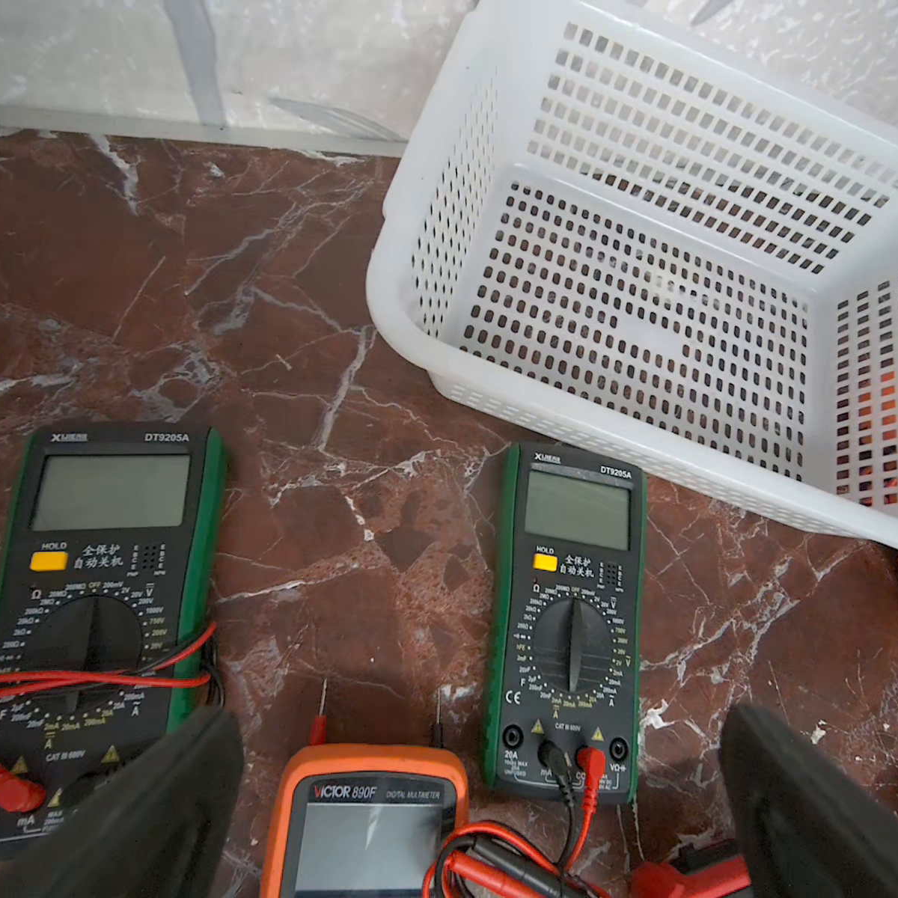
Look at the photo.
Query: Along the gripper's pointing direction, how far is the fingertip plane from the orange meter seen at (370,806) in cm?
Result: 6.2cm
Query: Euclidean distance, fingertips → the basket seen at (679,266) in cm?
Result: 37.8cm
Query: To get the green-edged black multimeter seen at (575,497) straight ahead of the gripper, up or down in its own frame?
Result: Down
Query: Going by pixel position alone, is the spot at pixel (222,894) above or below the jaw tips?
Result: Below
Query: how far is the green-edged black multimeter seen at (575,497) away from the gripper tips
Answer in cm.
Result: 20.5cm
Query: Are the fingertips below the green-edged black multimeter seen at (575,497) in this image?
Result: Yes
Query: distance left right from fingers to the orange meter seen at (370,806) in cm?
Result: Left 4.5cm
